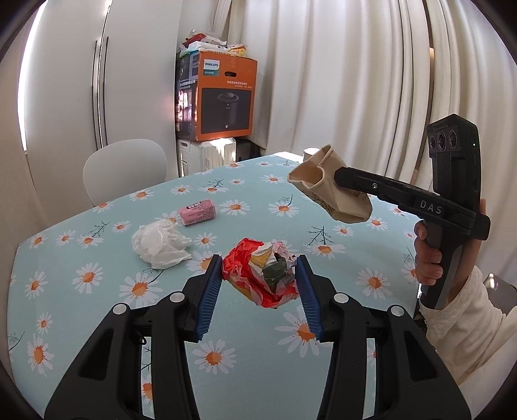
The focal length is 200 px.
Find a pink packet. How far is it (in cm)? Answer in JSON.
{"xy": [203, 210], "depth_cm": 34.3}
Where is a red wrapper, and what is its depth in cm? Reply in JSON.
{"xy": [237, 271], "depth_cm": 11.2}
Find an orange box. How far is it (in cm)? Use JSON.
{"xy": [214, 83], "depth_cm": 93.0}
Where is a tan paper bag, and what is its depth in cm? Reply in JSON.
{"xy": [313, 177], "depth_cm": 19.2}
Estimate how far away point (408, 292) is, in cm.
22.3
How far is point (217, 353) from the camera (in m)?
0.160
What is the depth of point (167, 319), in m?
0.062
